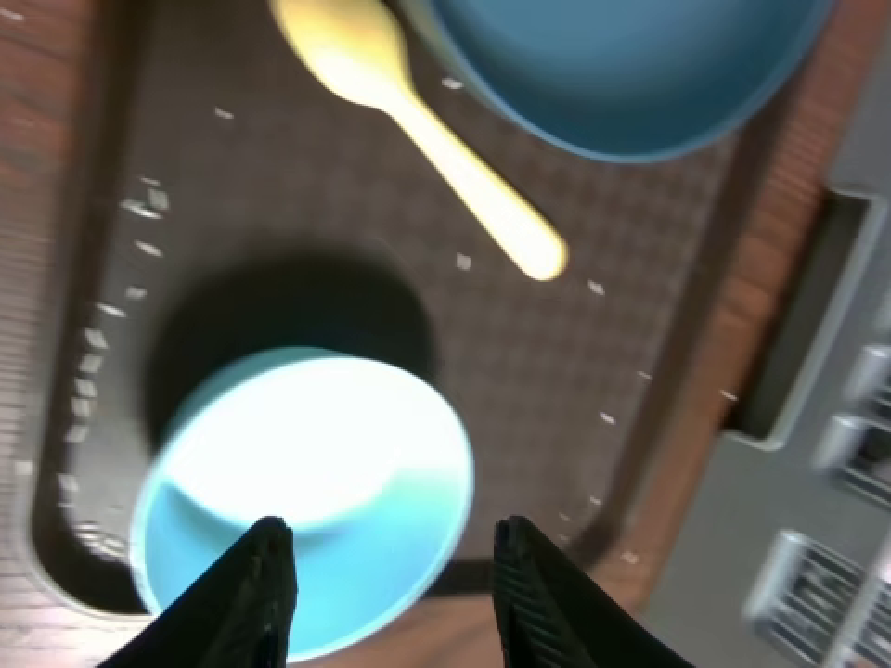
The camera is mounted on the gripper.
Seen from the gripper's frame, the fingertips reach the pale yellow spoon by moving 0.6 inches to the left, 2.9 inches up and 6.1 inches forward.
Only counting the approach direction, the light blue cup located at column 375, row 511 is forward of the fingertip plane by 5.1 inches.
